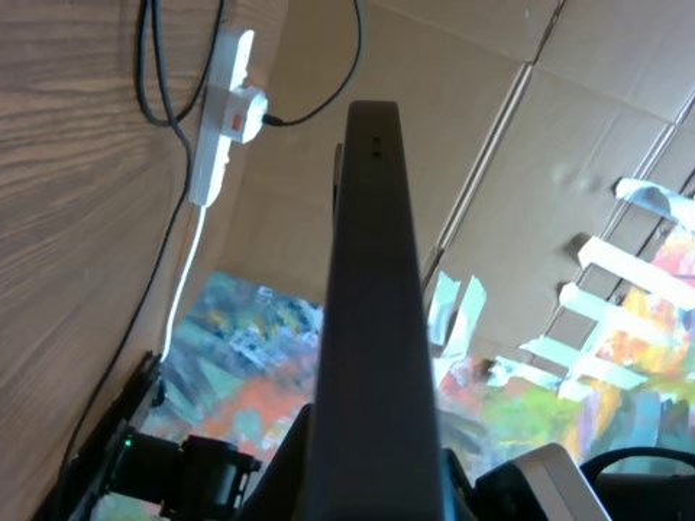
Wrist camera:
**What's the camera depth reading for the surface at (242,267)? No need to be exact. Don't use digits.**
one hundred four centimetres

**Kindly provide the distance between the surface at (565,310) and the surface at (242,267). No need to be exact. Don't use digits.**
seventy-five centimetres

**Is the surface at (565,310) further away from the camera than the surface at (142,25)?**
yes

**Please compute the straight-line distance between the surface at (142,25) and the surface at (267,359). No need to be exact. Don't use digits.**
ninety-six centimetres

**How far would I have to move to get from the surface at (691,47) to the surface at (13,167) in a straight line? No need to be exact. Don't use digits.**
one hundred seven centimetres

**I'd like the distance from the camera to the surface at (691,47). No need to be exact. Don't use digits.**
eighty-six centimetres

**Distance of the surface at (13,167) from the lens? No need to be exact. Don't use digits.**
twenty-one centimetres

